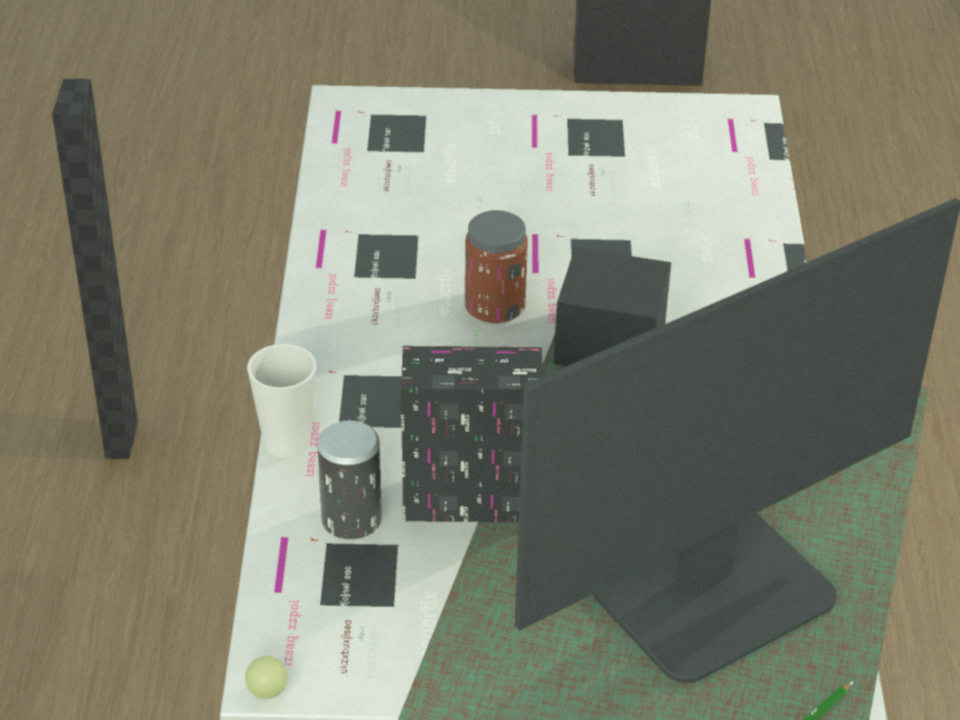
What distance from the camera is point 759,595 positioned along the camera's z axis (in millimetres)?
2060

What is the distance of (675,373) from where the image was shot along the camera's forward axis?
70.78 inches

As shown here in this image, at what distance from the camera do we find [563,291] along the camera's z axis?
7.541 feet

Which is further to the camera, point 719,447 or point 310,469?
point 310,469

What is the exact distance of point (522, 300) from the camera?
94.32 inches

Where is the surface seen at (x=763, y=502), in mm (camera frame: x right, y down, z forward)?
(290, 146, 2015)

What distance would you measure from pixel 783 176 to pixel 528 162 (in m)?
0.343

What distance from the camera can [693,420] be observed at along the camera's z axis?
6.096ft

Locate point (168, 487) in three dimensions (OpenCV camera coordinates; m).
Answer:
(-0.546, 0.223, 3.452)

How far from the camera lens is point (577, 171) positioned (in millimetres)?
2643

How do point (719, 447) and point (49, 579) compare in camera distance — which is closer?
point (719, 447)

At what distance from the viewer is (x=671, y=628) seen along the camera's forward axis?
6.642 ft

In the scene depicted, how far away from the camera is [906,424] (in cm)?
209.0

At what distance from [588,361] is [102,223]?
166.1cm

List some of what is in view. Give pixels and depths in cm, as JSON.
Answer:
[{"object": "monitor", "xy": [723, 448], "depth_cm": 191.5}]

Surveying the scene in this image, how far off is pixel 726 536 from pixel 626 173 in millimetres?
749

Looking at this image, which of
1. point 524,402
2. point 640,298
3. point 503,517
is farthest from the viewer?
point 640,298

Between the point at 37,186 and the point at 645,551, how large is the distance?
8.169 feet
